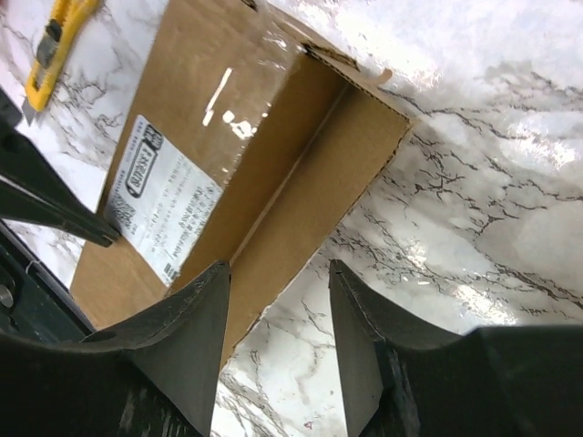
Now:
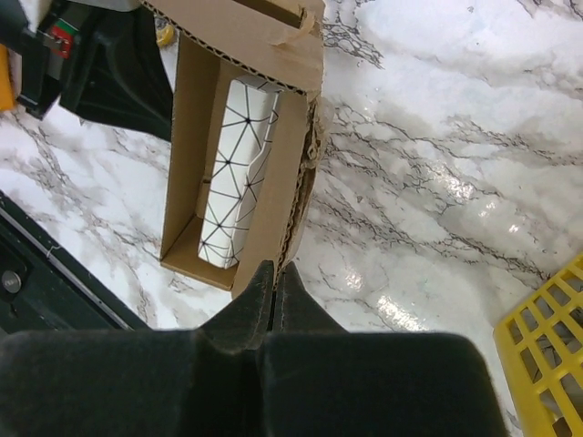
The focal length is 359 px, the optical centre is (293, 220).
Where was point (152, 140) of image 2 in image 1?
[99, 139]
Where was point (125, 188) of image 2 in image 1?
[83, 196]
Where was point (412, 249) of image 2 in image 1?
[433, 286]
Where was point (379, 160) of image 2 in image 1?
hidden
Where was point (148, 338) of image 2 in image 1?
on the gripper
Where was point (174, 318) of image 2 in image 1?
hidden
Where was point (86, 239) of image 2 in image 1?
[59, 254]
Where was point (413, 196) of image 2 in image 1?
[431, 204]
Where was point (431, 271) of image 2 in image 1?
[465, 320]
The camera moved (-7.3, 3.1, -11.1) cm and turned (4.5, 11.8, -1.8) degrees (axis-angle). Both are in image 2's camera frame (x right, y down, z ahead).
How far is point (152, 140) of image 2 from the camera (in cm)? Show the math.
Match in image 1: (99, 139)
Lens distortion: small
With the camera's turn undone = (99, 139) rotated by (-4.5, -11.8, 1.8) degrees = (-3, 150)
Parallax in x = -3 − 152 = -155 px
Pixels from centre = -3 − 293 = -296 px
Depth = (focal length × move right − pixels from centre × move ahead) ÷ parallax = (359 × (-7.3) − (-296) × (-11.1)) ÷ (-155) = (-2620.7 − 3285.6) ÷ (-155) = -5906.3 ÷ (-155) = 38.1 cm
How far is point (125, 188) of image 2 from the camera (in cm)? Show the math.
Match in image 1: (83, 196)
Lens distortion: small
With the camera's turn undone = (83, 196) rotated by (-4.5, -11.8, 1.8) degrees = (-30, 214)
Parallax in x = -30 − 125 = -155 px
Pixels from centre = -30 − 293 = -323 px
Depth = (focal length × move right − pixels from centre × move ahead) ÷ parallax = (359 × (-7.3) − (-323) × (-11.1)) ÷ (-155) = (-2620.7 − 3585.3) ÷ (-155) = -6206 ÷ (-155) = 40.0 cm
